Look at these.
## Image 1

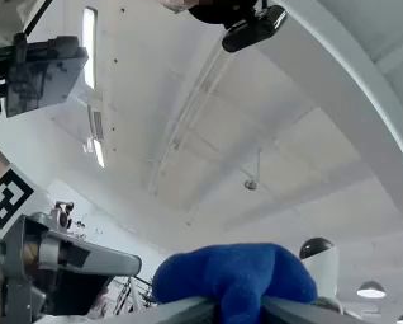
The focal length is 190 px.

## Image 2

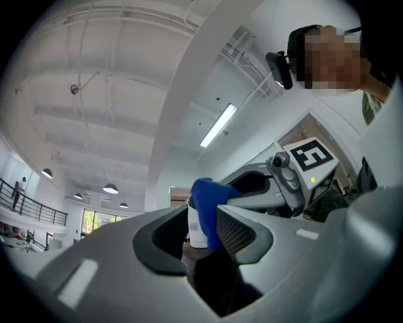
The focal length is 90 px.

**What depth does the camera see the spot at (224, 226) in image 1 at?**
~5.08 metres

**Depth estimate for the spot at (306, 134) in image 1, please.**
~2.44 metres

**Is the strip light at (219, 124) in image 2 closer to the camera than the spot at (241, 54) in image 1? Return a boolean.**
true

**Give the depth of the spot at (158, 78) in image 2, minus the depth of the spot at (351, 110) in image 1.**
0.76 metres

